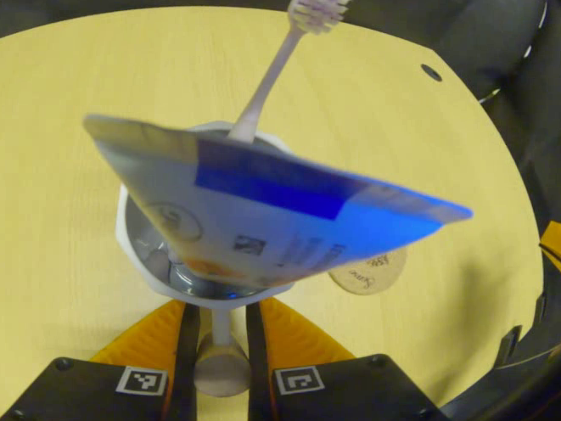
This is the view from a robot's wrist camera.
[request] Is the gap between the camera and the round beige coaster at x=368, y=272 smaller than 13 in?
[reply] yes
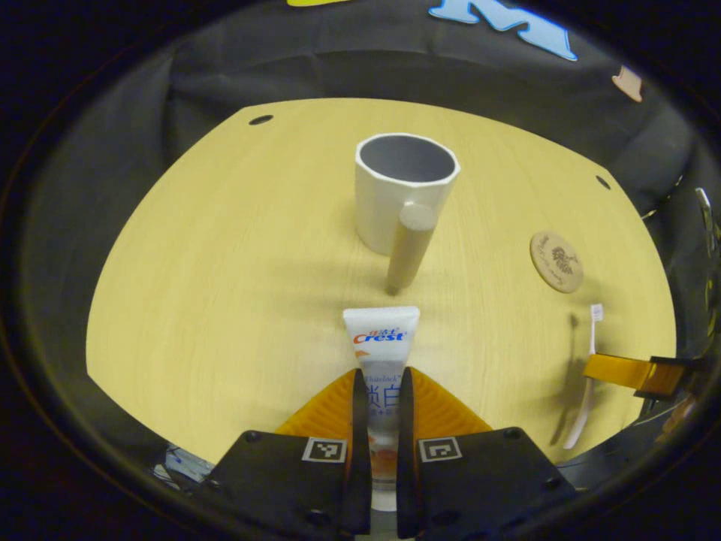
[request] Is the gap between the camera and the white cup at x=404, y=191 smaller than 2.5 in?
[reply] no
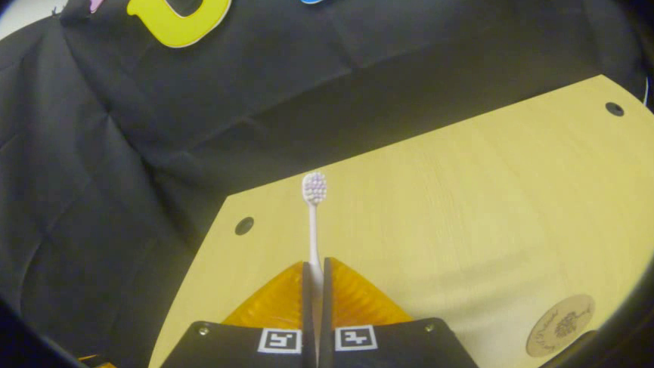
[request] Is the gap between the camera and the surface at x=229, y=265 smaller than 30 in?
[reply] yes
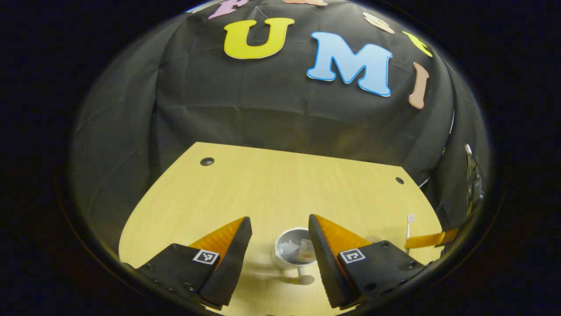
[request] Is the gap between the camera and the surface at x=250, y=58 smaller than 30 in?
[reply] yes
